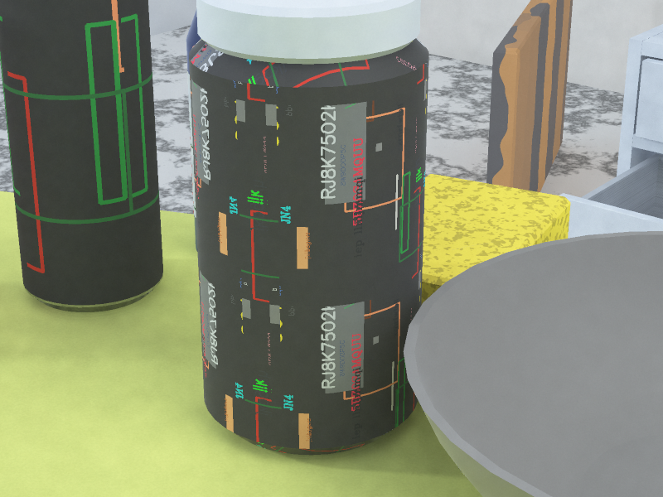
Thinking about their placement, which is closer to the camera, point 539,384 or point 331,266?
point 331,266

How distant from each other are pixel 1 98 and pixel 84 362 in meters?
2.861

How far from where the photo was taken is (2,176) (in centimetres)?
271.8

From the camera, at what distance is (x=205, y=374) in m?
0.412

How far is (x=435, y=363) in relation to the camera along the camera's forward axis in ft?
1.228

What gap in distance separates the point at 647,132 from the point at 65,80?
116.8cm

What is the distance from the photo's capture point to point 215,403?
40.6 cm

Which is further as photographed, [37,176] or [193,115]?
[37,176]

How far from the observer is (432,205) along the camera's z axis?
48.8cm

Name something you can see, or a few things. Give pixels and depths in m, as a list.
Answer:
- jar (308, 215): 0.364 m

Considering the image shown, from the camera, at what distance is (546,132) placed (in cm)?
260.8

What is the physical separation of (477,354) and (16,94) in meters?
0.186

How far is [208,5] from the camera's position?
0.358 metres

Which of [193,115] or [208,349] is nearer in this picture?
[193,115]

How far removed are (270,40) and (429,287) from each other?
11.8 cm

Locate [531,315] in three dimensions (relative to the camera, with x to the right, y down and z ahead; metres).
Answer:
(0.063, 0.021, 0.417)

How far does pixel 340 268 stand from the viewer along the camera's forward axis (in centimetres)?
37.2

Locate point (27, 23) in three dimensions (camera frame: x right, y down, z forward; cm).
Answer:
(-10.2, -7.5, 44.5)
